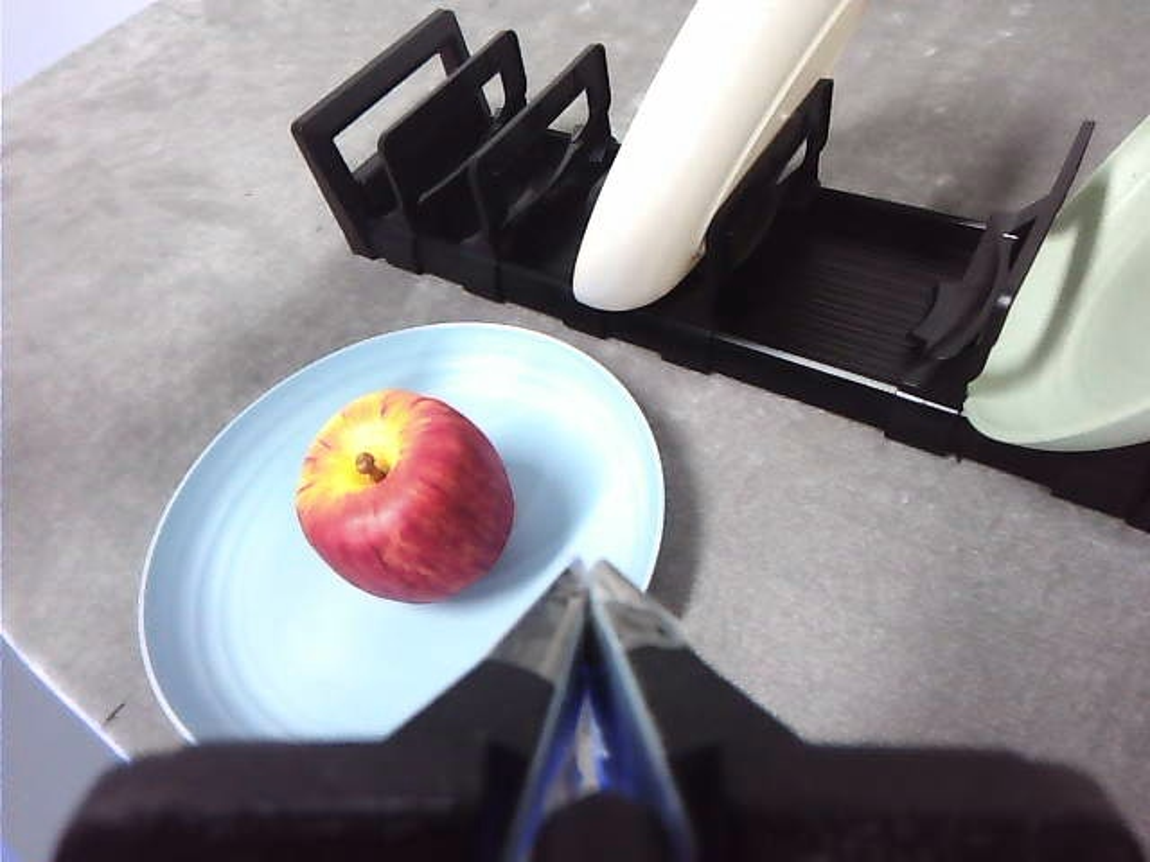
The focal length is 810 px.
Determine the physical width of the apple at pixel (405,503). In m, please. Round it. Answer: 0.07 m.
